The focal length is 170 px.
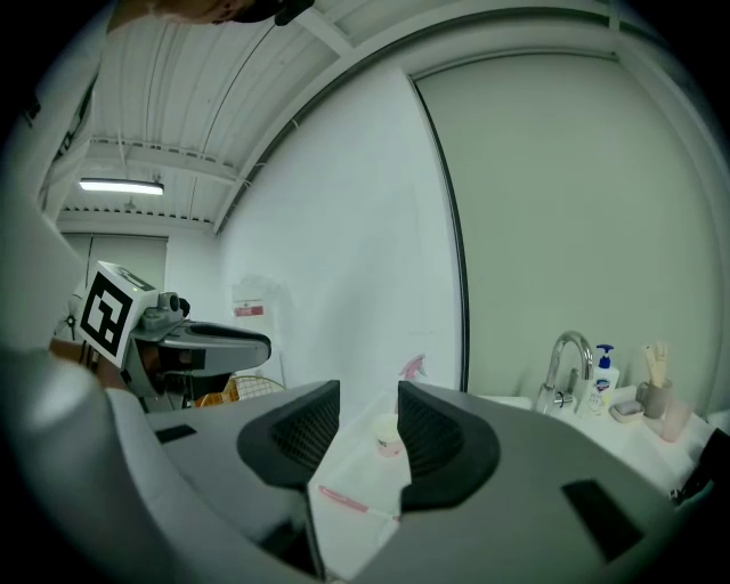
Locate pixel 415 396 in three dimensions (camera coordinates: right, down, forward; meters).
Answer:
(0.027, 0.055, 0.084)

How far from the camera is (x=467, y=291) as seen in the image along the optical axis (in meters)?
0.57

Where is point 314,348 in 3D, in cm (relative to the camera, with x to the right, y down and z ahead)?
(-27.4, 28.0, 86.3)

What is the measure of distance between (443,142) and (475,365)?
971mm

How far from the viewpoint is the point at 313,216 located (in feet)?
2.92

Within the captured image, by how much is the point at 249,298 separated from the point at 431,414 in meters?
1.21

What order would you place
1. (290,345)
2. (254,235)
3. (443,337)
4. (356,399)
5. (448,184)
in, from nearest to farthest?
(443,337) < (448,184) < (356,399) < (290,345) < (254,235)

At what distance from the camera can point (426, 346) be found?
52.6 centimetres

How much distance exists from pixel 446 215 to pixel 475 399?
0.57m

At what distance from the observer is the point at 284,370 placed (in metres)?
1.06

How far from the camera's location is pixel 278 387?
97.5cm

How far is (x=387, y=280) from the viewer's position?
61.5 centimetres

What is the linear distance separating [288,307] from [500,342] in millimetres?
1092

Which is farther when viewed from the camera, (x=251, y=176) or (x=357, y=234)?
(x=251, y=176)

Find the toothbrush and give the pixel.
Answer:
[341, 500]

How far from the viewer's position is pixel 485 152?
0.51 meters

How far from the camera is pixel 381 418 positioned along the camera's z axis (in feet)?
1.16

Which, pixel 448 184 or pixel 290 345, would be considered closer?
pixel 448 184
